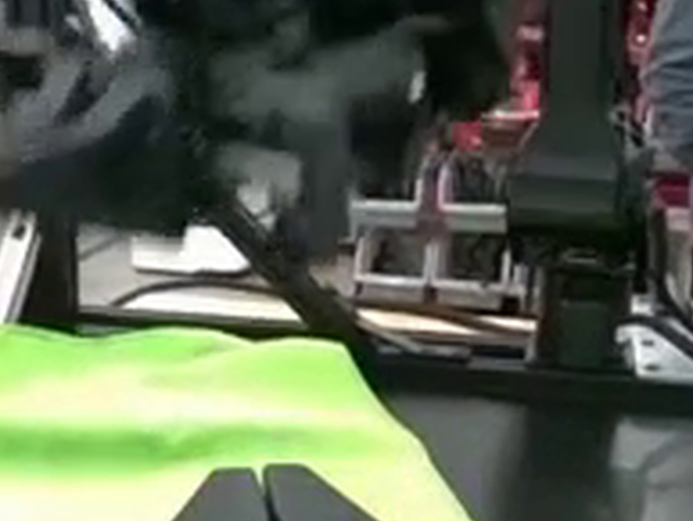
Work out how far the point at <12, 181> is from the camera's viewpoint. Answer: 37.1 cm
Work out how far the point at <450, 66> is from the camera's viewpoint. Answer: 47.3 cm
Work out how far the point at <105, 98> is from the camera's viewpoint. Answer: 38.9 cm
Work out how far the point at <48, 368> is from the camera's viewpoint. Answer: 70.1 cm
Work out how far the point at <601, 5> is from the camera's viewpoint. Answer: 69.7 cm
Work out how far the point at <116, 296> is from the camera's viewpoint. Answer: 86.2 cm
